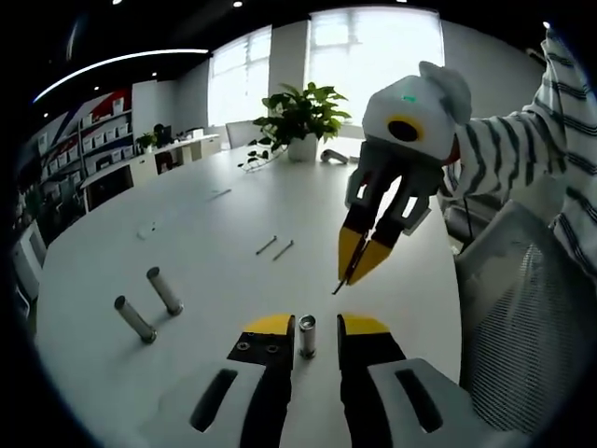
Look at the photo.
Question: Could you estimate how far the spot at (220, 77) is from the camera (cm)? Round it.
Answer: Approximately 275 cm.

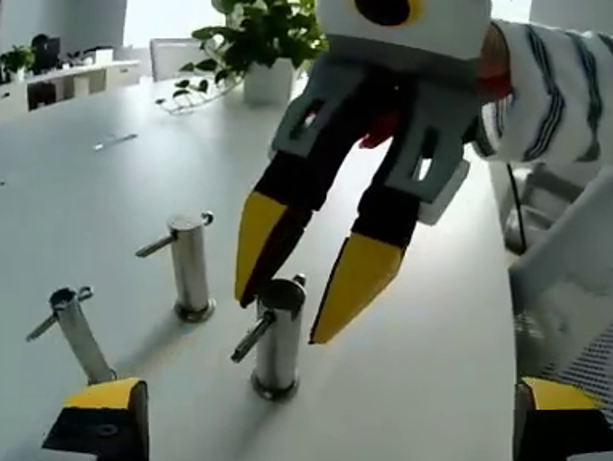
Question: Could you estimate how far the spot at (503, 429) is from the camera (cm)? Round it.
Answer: Approximately 15 cm.

